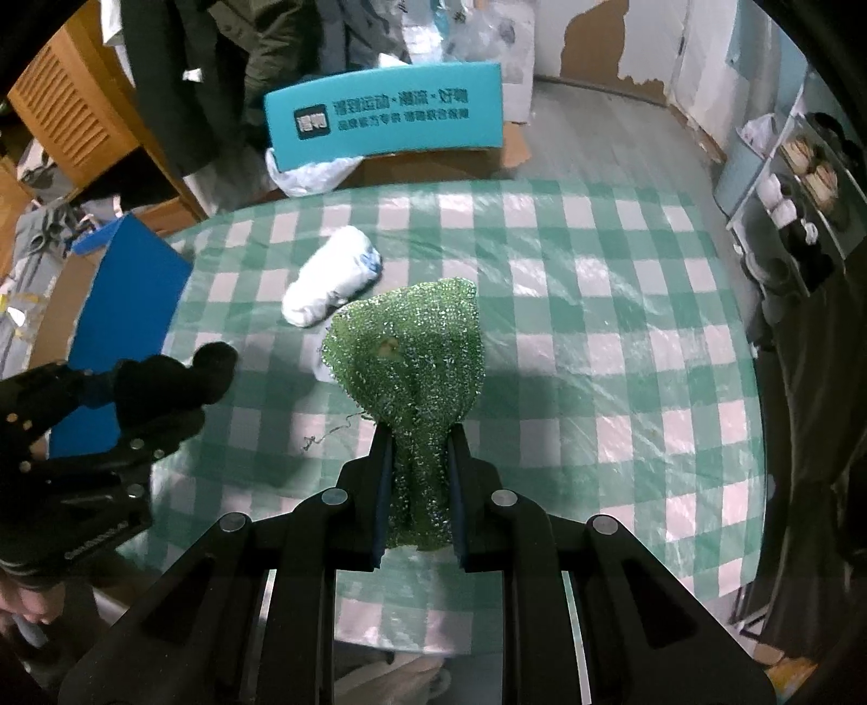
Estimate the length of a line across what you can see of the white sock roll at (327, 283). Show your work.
Physical size ≈ 9.6 cm
Edge pixels: (288, 323), (370, 241)
Size in pixels = √((370 - 288)² + (323 - 241)²) = 116 px
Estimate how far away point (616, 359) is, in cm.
23.4
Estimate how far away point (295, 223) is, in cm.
31.4
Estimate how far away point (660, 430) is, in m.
0.20
